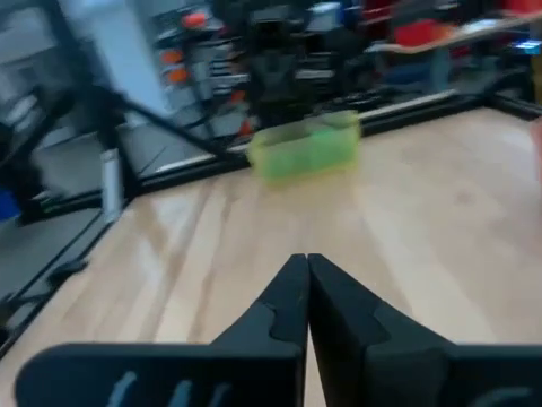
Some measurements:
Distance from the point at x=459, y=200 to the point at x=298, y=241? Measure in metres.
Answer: Looks like 0.191 metres.
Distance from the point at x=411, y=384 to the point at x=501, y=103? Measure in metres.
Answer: Looks like 0.733 metres.
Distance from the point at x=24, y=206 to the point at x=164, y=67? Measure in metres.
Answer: Looks like 2.016 metres.
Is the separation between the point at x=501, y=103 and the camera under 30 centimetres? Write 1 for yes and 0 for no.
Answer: 0
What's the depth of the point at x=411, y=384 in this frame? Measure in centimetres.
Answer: I'd estimate 4.2 centimetres.
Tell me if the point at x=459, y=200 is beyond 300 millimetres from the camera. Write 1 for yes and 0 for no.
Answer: 1
